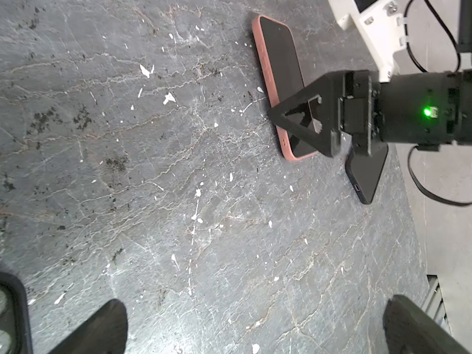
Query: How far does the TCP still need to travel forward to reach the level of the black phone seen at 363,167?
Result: 31.4 centimeters
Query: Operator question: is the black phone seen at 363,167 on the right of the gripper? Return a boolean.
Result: true
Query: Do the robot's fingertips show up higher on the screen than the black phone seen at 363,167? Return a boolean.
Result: false
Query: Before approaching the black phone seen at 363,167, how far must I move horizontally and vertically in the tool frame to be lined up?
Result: right 16.1 centimeters, then down 11.6 centimeters
